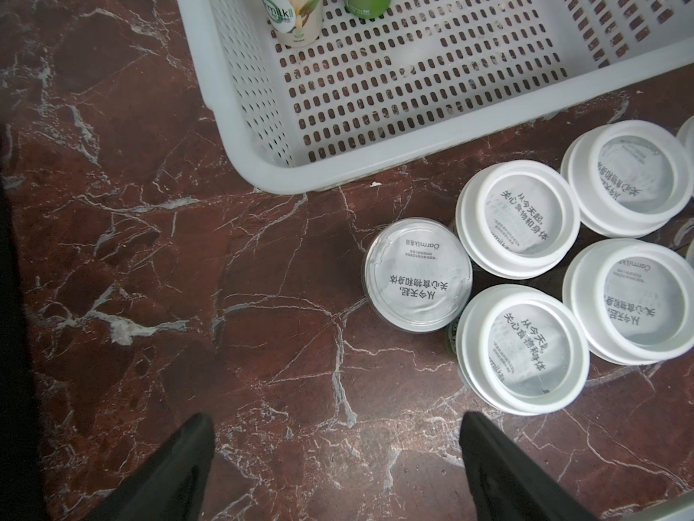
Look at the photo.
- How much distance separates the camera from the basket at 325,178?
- roughly 15.7 cm
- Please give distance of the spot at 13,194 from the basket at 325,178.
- roughly 31.8 cm
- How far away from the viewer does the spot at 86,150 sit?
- roughly 26.7 cm
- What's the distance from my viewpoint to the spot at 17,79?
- roughly 27.7 cm
